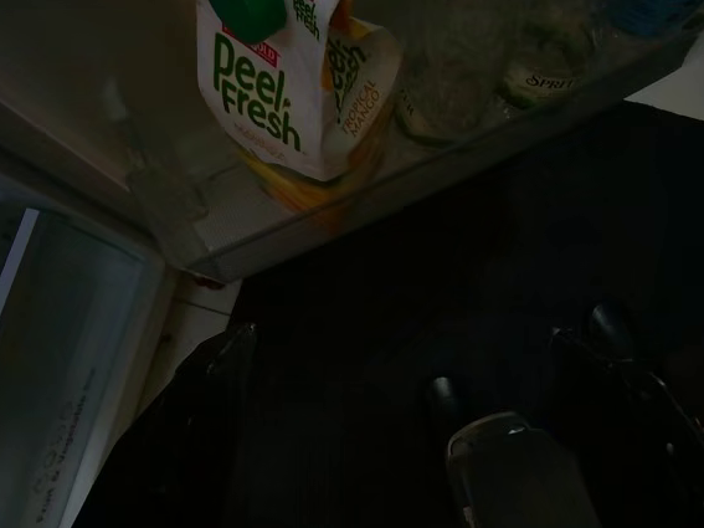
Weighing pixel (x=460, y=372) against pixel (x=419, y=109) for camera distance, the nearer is pixel (x=419, y=109).
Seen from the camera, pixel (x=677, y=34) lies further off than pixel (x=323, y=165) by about 7 centimetres.
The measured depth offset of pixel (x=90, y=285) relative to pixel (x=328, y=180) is 24 centimetres.
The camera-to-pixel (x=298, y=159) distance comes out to 21 centimetres.
